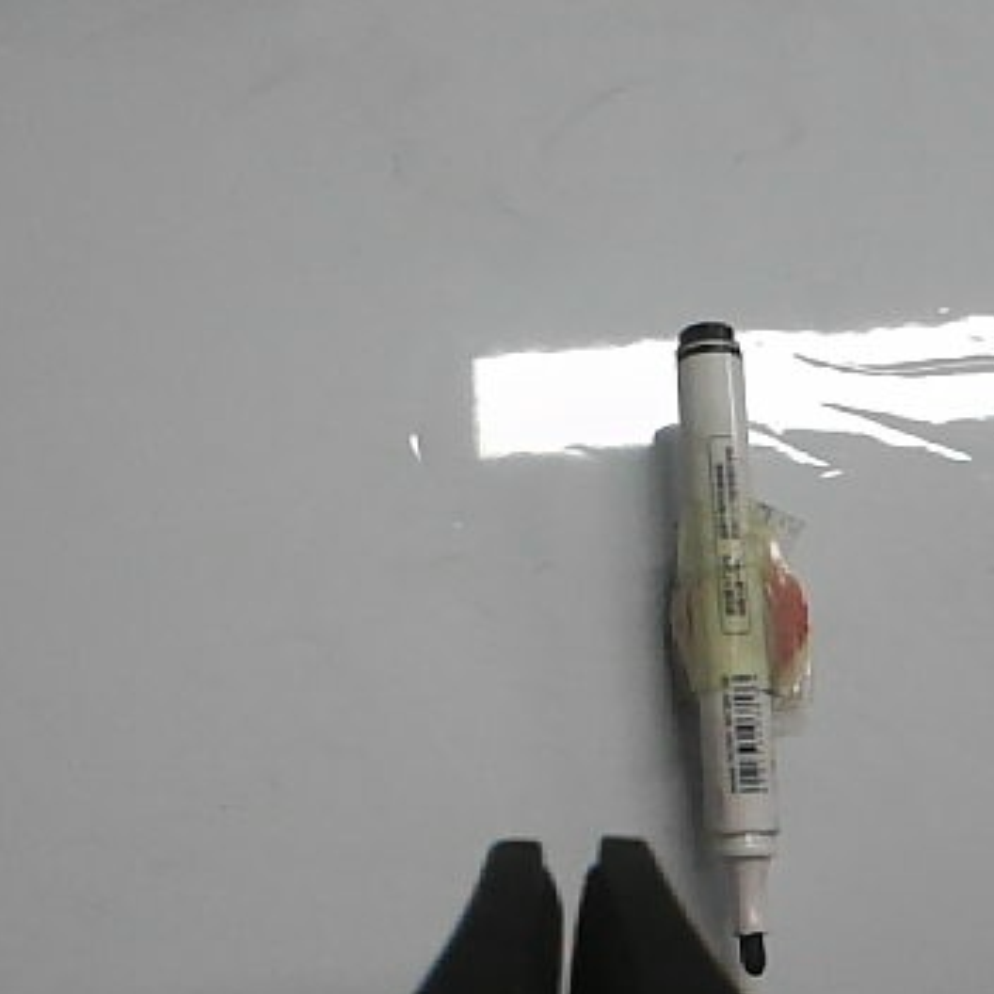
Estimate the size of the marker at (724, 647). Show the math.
Physical size ≈ 13.4 cm
Opposite edges: (706, 323), (742, 965)
Size in the image = √((742 - 706)² + (965 - 323)²) = 643 px
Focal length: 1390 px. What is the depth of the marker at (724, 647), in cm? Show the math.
Depth = focal length × physical size / size in the image = 1390 × 13.4 / 643 = 29.0 cm
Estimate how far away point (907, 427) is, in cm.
33.6
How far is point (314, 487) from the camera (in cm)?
31.5
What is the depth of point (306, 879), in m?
0.285
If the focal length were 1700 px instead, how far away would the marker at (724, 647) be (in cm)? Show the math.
Depth = focal length × physical size / size in the image = 1700 × 13.4 / 643 = 35.4 cm
